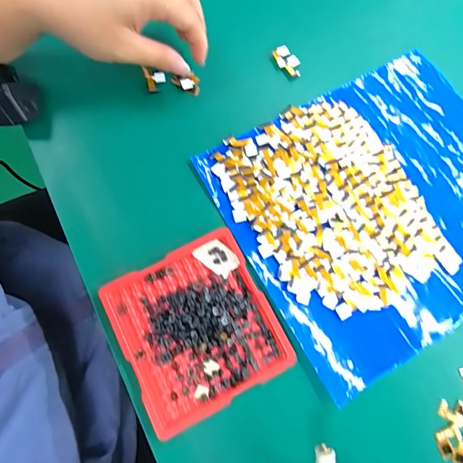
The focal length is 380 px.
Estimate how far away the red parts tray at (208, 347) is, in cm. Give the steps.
Opposite edges: (159, 261), (230, 403)
Actual size ≈ 10.8 cm
Size in pixels = √((230 − 159)² + (403 − 261)²) = 159 px
Distance from the camera = focal length × actual size ÷ size in pixels = 380 × 10.8 ÷ 159 = 25.8 cm
